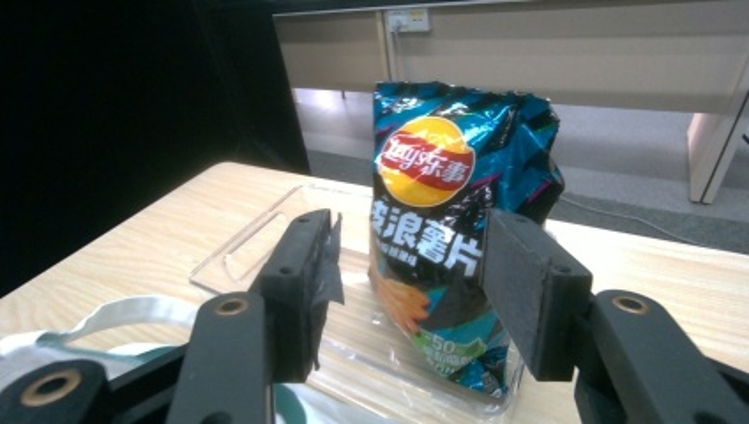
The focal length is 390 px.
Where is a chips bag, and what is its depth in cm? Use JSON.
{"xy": [463, 138], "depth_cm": 22.4}
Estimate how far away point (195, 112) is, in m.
1.37
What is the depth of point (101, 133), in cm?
115.2
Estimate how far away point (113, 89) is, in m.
1.16
